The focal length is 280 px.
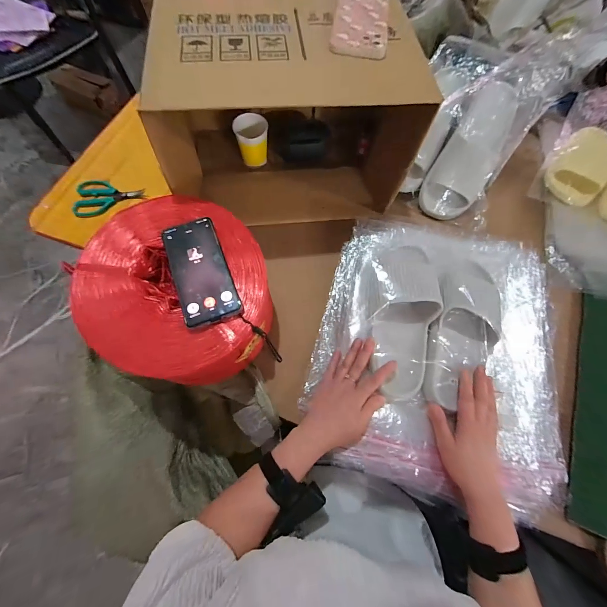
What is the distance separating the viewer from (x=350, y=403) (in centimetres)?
43.2

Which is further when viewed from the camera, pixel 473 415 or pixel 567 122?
pixel 567 122

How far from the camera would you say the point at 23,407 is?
1093 mm

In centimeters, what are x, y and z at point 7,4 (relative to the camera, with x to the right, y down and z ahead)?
(-137.1, -138.2, 130.7)

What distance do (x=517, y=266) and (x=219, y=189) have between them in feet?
1.989

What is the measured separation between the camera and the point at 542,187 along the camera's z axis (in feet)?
2.127

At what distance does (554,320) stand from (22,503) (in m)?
1.690

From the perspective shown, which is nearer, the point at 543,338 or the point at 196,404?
the point at 543,338

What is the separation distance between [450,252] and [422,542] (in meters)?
0.521

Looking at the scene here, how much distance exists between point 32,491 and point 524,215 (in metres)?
1.736

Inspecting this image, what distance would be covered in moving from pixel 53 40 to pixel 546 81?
196.8 cm

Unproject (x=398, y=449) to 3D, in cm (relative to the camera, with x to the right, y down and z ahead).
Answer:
(14.2, 22.0, 42.4)

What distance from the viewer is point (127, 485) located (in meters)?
0.502

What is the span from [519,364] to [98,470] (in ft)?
2.477

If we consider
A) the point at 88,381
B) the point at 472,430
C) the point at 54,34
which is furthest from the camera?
the point at 54,34

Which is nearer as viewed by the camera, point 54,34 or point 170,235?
point 170,235

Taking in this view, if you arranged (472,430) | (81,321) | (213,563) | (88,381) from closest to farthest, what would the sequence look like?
1. (213,563)
2. (81,321)
3. (472,430)
4. (88,381)

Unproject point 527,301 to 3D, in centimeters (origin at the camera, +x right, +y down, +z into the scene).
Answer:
(40.2, -0.4, 50.6)

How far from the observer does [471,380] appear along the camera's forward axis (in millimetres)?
445

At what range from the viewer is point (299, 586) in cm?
25.1

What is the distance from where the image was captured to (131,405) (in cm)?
58.2

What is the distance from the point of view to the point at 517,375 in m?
0.464

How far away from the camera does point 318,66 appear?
16.09 inches
